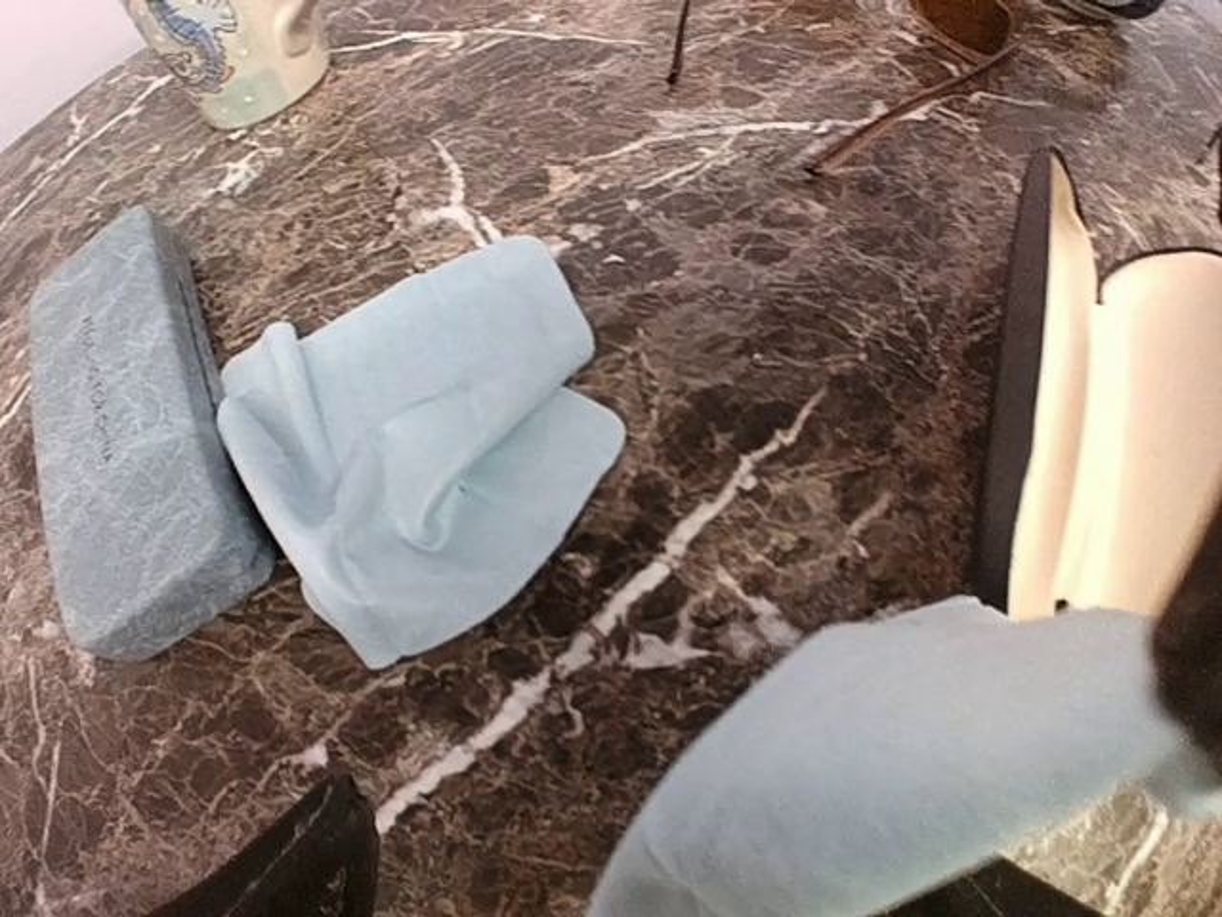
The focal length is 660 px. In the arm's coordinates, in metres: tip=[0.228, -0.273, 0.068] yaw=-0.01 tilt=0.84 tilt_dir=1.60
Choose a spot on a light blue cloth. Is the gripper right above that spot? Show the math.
Light blue cloth: pixel (417, 459)
Going straight down, the gripper lands at: (621, 782)
Gap right in the picture ≈ -0.051 m
Gap up in the picture ≈ 0.081 m
Picture right, in the arm's axes = (cos(yaw), sin(yaw)) = (cos(-0.01), sin(-0.01)) = (1.000, -0.010)
Picture up, in the arm's axes = (-sin(yaw), cos(yaw)) = (0.010, 1.000)
Move = gap right * picture right + gap up * picture up = -0.051 * (1.000, -0.010) + 0.081 * (0.010, 1.000) = (-0.050, 0.082) m
Target = tip + move = (0.228, -0.273) + (-0.050, 0.082) = (0.178, -0.191) m
Length of the move = sqrt((-0.050)^2 + 0.082^2) = 0.096 m
Lined up (within 0.02 m)? 0.096 >= 0.02, so no
